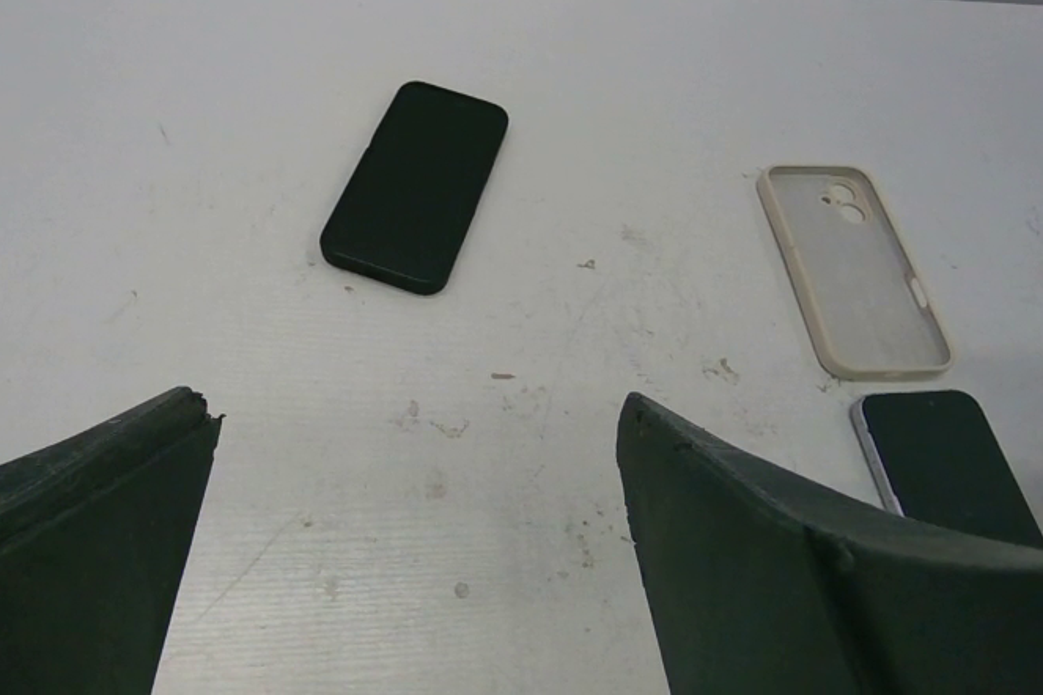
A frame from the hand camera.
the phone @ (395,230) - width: 0.075 meters.
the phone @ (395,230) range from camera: 0.389 meters.
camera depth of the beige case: 0.399 meters.
